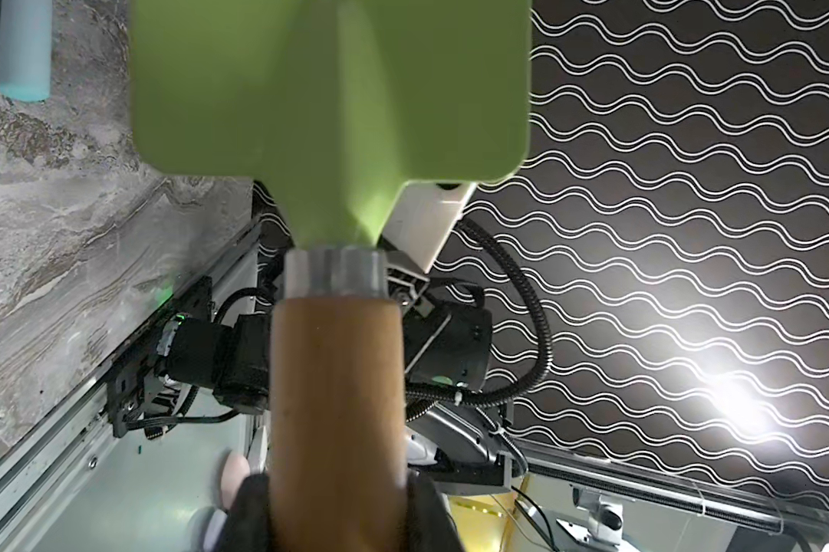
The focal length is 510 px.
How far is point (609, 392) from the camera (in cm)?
80.5
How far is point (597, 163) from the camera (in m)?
0.70
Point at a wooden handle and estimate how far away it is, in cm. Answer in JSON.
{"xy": [337, 462], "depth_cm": 7.6}
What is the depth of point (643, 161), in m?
0.69
